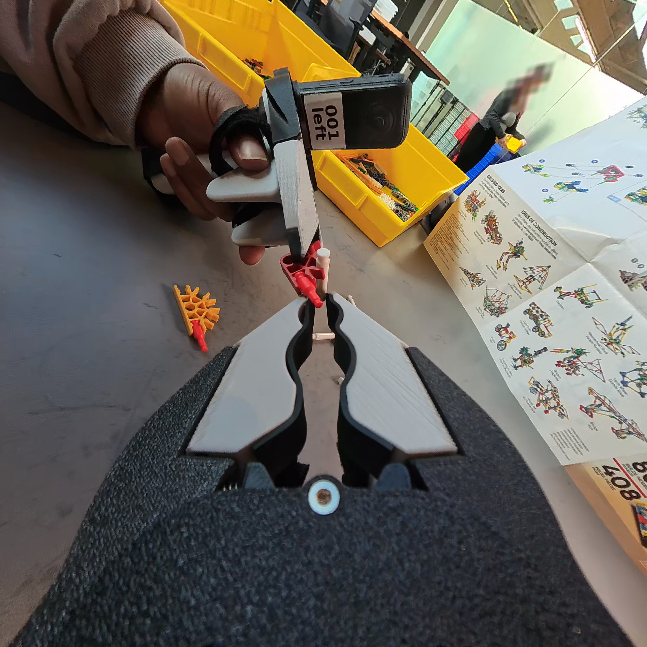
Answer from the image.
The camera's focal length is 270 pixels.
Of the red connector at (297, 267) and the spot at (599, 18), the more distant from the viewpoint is the spot at (599, 18).
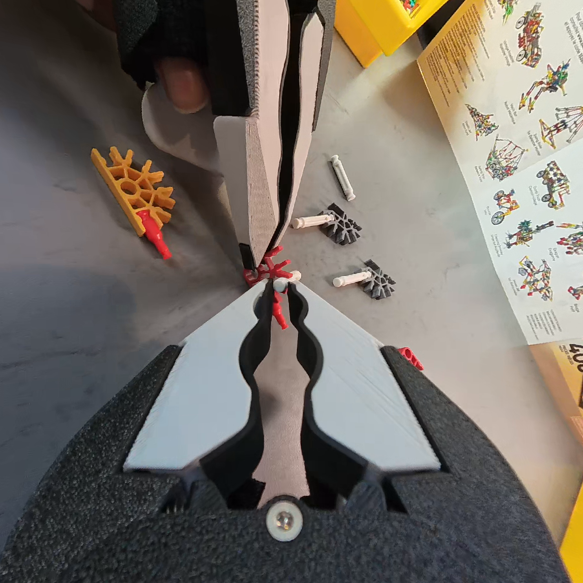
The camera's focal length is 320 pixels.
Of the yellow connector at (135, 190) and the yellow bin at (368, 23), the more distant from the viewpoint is the yellow bin.
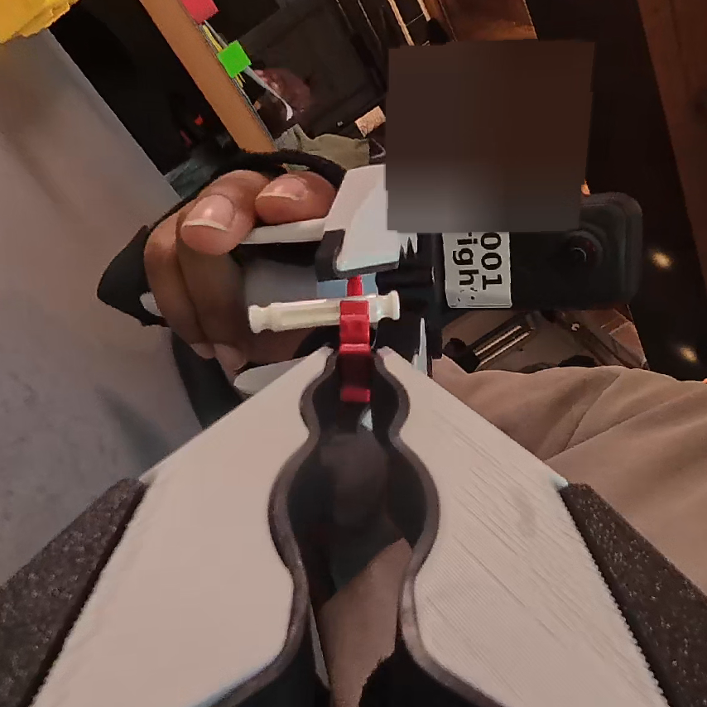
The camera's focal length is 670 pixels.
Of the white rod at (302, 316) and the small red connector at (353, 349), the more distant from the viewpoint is the white rod.
